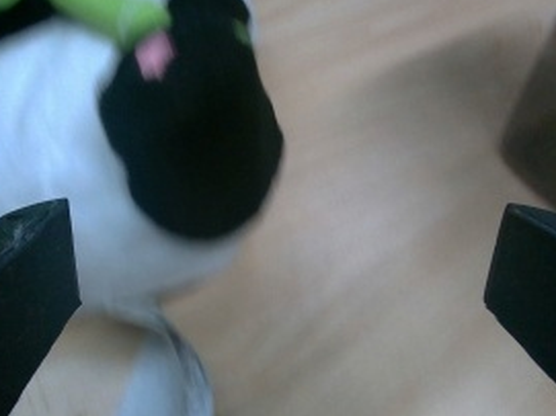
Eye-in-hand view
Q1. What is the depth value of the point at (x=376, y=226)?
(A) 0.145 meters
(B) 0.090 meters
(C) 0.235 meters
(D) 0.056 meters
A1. (C) 0.235 meters

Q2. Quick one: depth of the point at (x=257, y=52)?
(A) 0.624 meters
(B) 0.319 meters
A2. (B) 0.319 meters

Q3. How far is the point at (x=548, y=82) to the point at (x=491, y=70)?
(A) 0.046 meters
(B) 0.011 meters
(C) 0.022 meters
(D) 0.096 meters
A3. (D) 0.096 meters

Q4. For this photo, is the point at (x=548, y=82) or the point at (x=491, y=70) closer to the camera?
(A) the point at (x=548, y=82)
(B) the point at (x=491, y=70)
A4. (A) the point at (x=548, y=82)

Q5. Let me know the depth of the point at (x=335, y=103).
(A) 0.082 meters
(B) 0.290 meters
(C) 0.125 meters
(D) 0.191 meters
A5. (B) 0.290 meters

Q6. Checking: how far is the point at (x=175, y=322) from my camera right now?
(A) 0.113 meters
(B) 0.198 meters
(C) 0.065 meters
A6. (B) 0.198 meters

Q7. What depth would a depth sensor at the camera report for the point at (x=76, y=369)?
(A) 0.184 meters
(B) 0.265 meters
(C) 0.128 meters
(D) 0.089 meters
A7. (A) 0.184 meters

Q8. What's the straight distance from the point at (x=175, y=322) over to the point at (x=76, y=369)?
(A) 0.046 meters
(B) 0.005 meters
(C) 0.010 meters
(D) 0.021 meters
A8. (A) 0.046 meters

